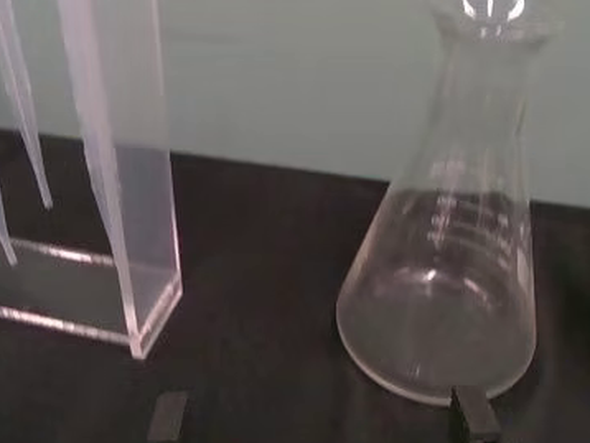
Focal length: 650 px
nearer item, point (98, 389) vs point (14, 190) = point (98, 389)
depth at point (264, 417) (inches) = 10
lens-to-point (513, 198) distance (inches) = 9
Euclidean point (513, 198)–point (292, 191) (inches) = 7
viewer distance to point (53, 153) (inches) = 16
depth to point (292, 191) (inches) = 15
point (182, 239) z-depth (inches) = 13
